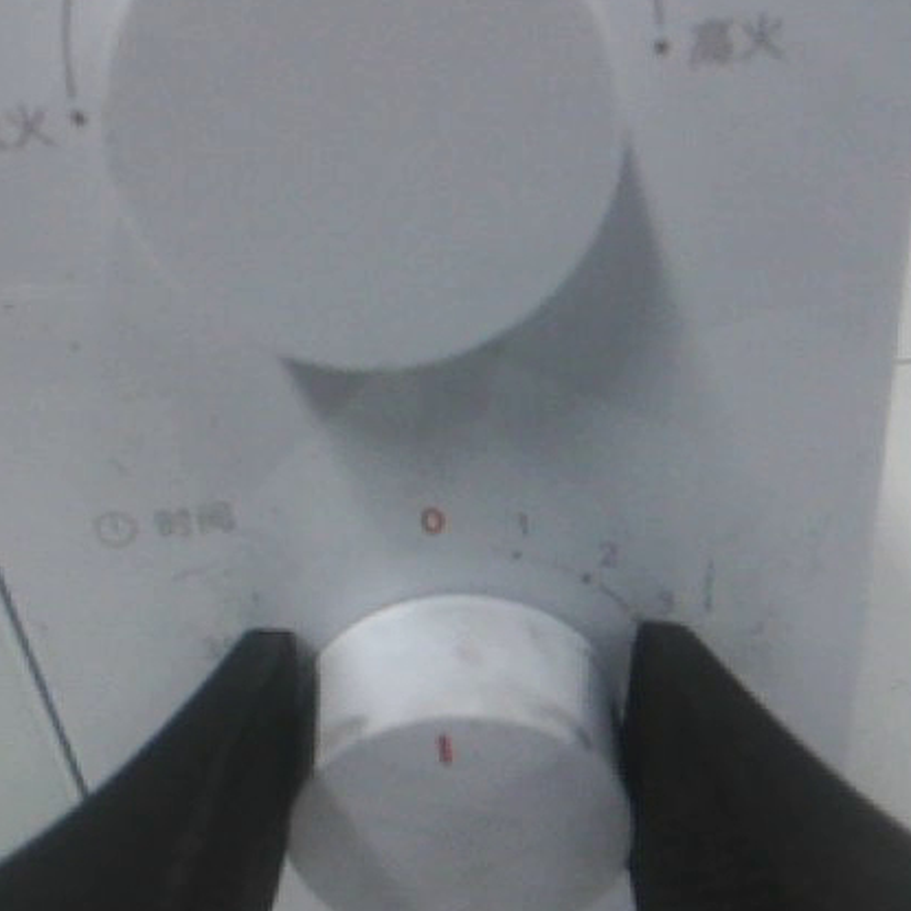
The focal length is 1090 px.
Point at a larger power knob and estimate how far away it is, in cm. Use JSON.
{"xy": [361, 145], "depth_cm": 7.8}
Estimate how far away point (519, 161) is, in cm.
7.9
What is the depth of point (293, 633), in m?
0.115
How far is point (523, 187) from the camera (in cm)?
8.0
